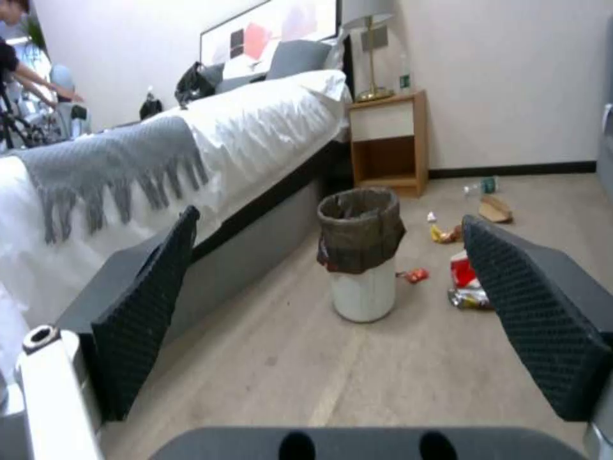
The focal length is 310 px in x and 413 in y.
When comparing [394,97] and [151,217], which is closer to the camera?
[151,217]

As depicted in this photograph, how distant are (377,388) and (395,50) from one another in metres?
1.676

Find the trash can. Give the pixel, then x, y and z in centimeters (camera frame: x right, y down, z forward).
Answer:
(362, 255), at (15.3, 5.1, 87.6)

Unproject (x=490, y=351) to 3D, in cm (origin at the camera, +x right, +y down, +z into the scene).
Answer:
(45.4, 22.2, 77.0)

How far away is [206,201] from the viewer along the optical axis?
3.297 ft

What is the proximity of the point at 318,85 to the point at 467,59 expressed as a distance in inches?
34.67

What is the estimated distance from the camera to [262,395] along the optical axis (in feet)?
2.597

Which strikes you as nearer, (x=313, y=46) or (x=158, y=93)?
(x=313, y=46)

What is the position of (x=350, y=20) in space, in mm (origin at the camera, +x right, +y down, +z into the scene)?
(247, -895, 1765)

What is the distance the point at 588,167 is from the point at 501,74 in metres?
0.571

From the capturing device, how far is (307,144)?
4.977 ft

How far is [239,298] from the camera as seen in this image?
3.985 ft

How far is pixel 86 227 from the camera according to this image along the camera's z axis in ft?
2.379

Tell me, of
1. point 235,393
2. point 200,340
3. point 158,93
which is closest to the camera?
point 235,393

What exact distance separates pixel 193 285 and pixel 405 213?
107.6cm

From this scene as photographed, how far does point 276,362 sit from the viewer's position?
0.884m

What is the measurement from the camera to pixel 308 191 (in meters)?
1.691

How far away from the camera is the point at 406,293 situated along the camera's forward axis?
1.046m
